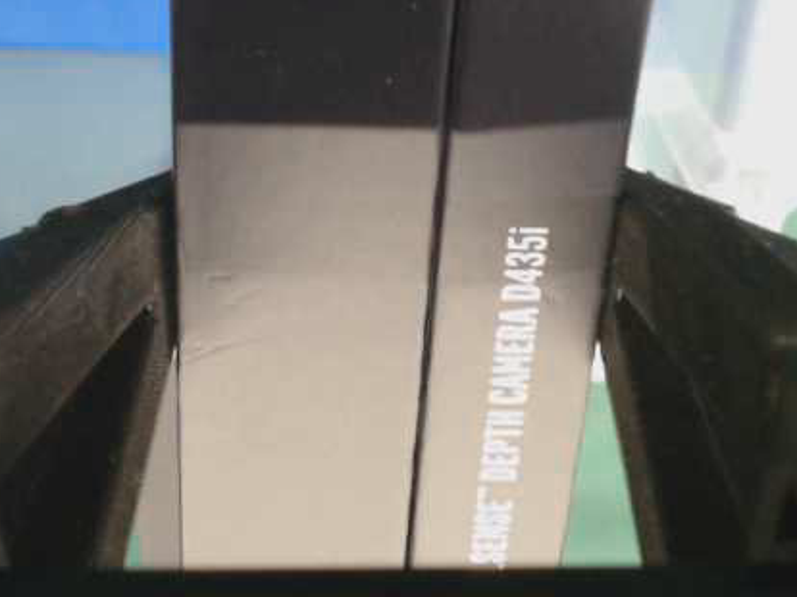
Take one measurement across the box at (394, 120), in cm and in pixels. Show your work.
Physical size ~ 4.7 cm
Endpoints: (174, 120), (630, 120)
Size in the image = 630 - 174 = 456 px
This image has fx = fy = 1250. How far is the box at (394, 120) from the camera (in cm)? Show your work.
Distance from the camera = focal length * physical size / size in the image = 1250 * 4.7 / 456 = 12.9 cm
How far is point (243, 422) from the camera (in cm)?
14.6
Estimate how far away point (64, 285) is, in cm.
11.1
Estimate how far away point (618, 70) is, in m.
0.126
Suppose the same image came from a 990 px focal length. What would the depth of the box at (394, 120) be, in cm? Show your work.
Distance from the camera = focal length * physical size / size in the image = 990 * 4.7 / 456 = 10.2 cm
